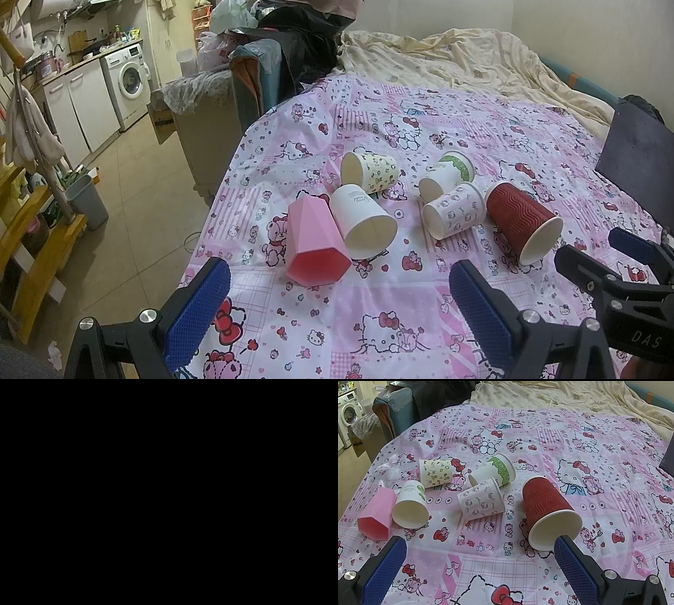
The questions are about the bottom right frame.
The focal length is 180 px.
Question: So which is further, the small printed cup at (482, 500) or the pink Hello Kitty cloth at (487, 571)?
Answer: The small printed cup

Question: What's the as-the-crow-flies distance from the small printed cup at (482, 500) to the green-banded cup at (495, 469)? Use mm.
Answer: 87 mm

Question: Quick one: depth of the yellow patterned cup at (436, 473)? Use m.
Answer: 0.38 m

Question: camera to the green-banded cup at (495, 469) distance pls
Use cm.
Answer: 36 cm

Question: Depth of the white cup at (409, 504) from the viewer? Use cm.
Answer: 30 cm

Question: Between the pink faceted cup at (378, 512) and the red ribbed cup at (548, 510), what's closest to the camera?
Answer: The red ribbed cup

